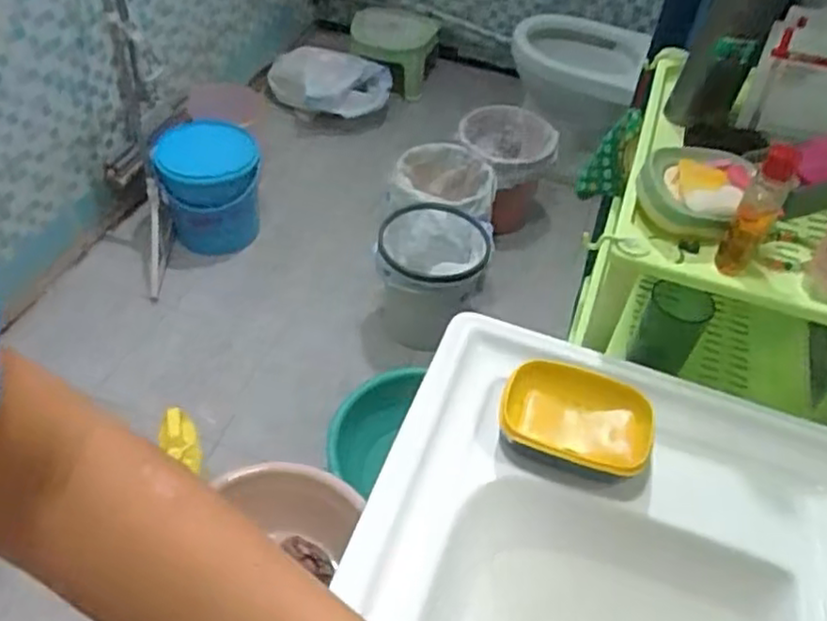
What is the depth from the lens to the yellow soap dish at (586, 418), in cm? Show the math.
Edges: (502, 392), (654, 443)
Physical size across the line of sight ~ 14.3 cm
Size in the image = sqrt((654 - 502)**2 + (443 - 392)**2) = 160 px
Focal length ~ 710 px
Depth = focal length * physical size / size in the image = 710 * 14.3 / 160 = 63.5 cm
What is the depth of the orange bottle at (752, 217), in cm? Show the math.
Edges: (790, 144), (727, 275)
Physical size across the line of sight ~ 12.9 cm
Size in the image = sqrt((790 - 727)**2 + (275 - 144)**2) = 145 px
Depth = focal length * physical size / size in the image = 710 * 12.9 / 145 = 63.2 cm
